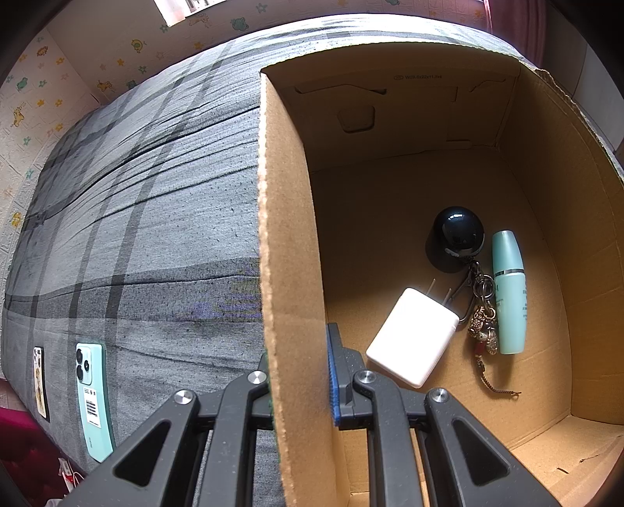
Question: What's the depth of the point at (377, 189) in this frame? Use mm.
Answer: 191 mm

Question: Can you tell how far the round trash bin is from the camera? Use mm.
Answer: Not found

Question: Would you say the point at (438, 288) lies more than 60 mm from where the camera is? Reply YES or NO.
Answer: YES

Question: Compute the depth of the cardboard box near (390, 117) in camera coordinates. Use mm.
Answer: 161 mm

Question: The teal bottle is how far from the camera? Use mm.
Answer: 120 mm

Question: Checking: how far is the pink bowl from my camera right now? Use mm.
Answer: Can't see any pink bowl

